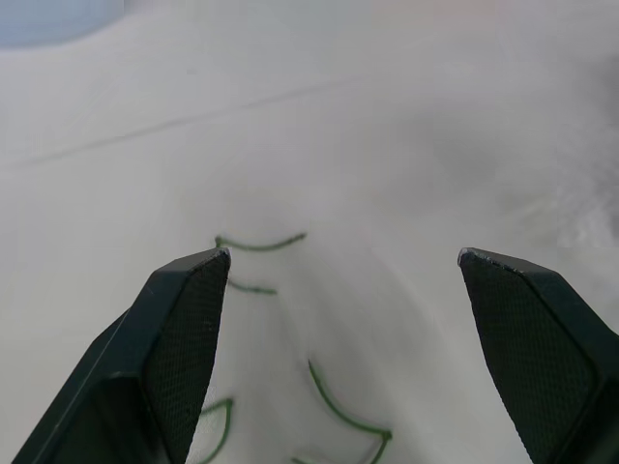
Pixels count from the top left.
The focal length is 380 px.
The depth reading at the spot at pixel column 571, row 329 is 6.3cm.
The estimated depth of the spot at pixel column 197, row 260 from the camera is 8.7cm.
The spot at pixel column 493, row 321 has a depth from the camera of 8.5cm.
